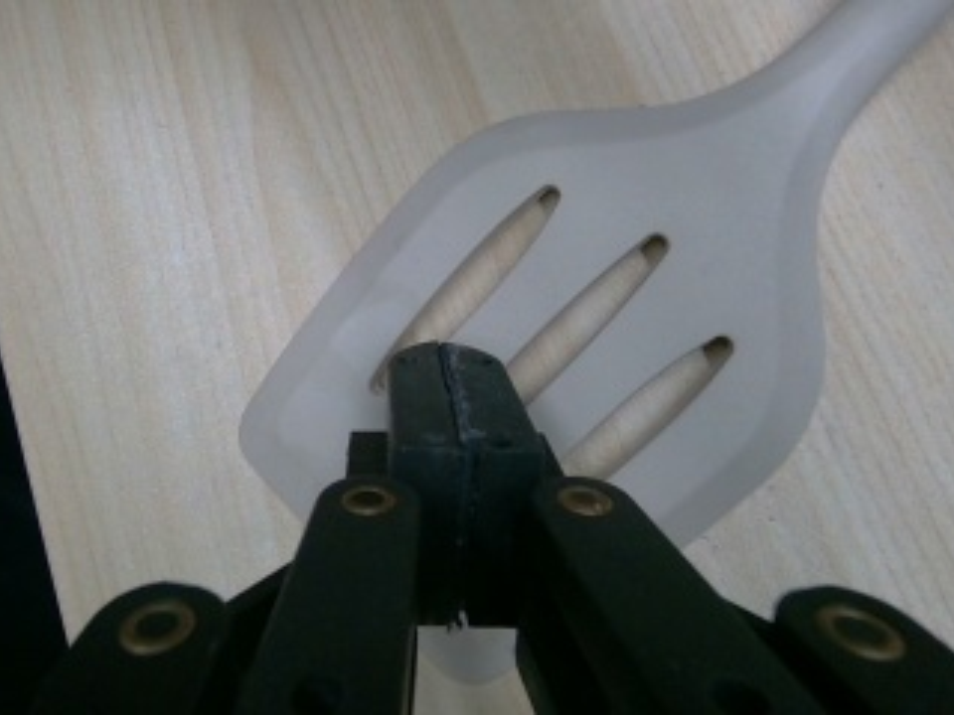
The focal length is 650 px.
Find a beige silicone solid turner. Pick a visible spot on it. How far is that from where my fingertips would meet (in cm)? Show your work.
Where the fingertips would meet: pixel (434, 394), depth ≈ 11.2 cm
Beige silicone solid turner: pixel (681, 186), depth ≈ 11.5 cm
Ahead = object depth - fingertip depth = 11.5 - 11.2 = 0.3 cm
Right of the fingertips ≈ 4.4 cm
Down from the fingertips ≈ -3.7 cm
Distance = √(ahead² + right² + down²) = √(0.3² + 4.4² + (-3.7)²) = 5.8 cm
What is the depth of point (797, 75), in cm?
11.5
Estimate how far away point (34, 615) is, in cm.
12.1
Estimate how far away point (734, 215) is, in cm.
11.3
